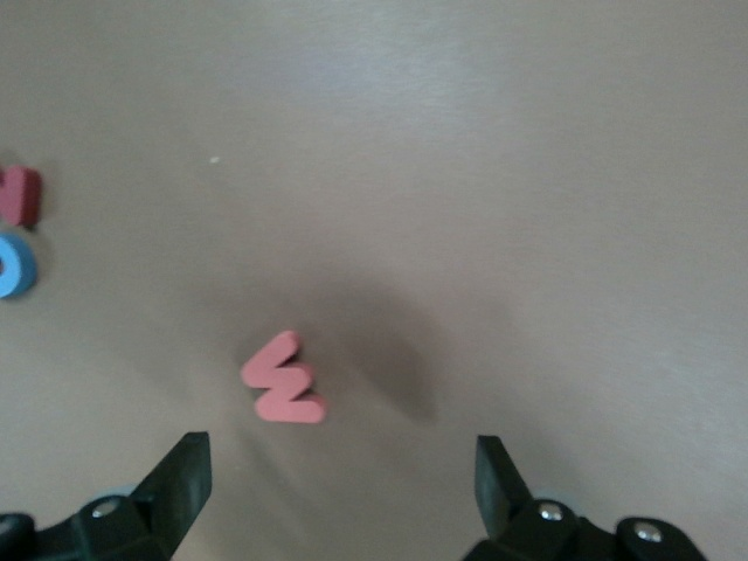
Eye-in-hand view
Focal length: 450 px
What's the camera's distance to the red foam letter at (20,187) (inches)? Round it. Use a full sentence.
Looking through the camera, the red foam letter at (20,187) is about 7 inches away.
